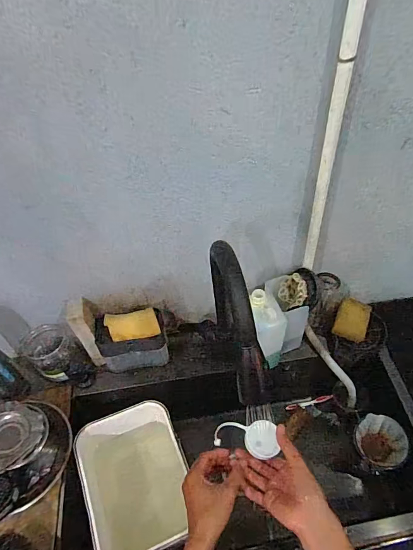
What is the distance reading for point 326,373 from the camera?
2.999 feet

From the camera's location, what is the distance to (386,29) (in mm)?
497

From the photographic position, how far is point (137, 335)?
2.501ft

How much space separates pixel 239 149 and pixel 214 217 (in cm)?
12.7

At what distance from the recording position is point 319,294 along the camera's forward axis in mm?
810

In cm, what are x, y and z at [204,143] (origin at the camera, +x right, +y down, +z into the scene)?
(0.2, -18.4, 57.9)

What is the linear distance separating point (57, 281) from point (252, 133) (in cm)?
46.3

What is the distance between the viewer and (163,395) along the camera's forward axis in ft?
2.737

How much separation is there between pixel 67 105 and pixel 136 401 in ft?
1.933

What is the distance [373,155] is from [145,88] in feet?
1.226

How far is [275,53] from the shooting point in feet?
1.649

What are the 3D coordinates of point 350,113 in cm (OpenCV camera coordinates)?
(21.7, -23.0, 56.8)

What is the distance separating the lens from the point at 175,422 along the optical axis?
824 millimetres

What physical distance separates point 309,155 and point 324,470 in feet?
2.479

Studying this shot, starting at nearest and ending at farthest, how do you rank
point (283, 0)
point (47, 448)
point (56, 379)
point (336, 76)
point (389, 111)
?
1. point (283, 0)
2. point (336, 76)
3. point (389, 111)
4. point (47, 448)
5. point (56, 379)

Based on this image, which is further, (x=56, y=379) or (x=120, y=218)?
(x=56, y=379)

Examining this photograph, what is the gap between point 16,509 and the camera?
2.063ft

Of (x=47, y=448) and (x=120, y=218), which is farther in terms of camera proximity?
(x=47, y=448)

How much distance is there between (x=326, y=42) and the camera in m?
0.495

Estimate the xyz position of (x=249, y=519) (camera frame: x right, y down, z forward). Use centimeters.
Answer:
(7.7, 43.9, 58.2)

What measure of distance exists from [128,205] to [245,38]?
0.282 m

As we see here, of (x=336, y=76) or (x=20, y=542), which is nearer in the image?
(x=336, y=76)

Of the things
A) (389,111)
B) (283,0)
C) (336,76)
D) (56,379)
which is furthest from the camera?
(56,379)
